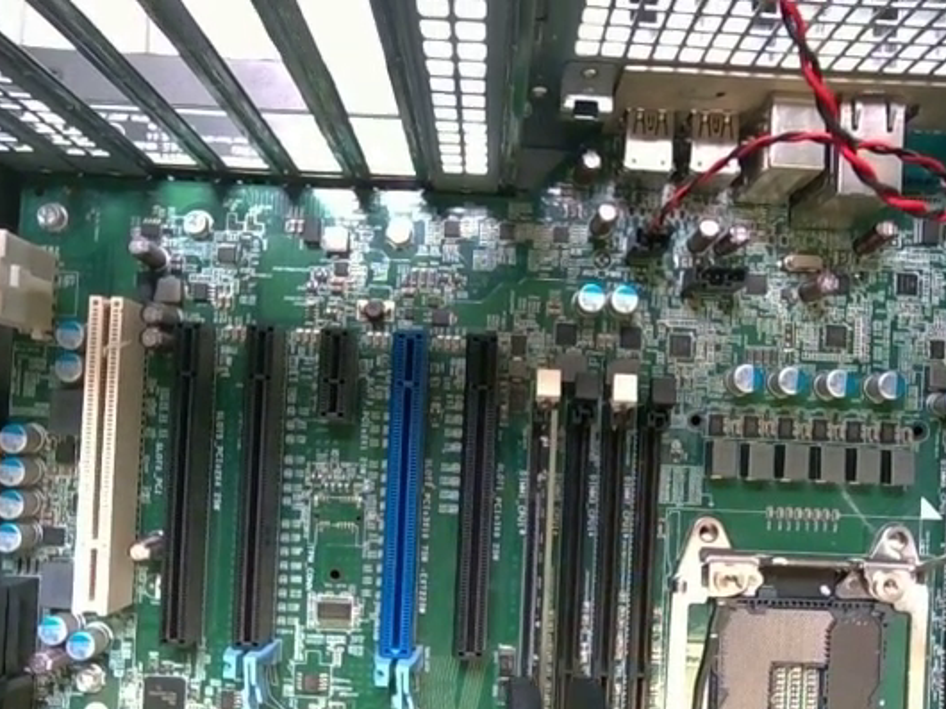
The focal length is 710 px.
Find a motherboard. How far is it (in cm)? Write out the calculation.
Position in the image: (372, 456)
Endpoints: (8, 518), (945, 521)
Apparent span = sqrt((945 - 8)^2 + (521 - 518)^2) = 937 px
Actual span ≈ 26.8 cm
Distance = focal length * actual span / apparent span = 710 * 26.8 / 937 = 20.3 cm
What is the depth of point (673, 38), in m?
0.159
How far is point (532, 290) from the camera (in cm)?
20.5
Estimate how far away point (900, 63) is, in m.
0.164
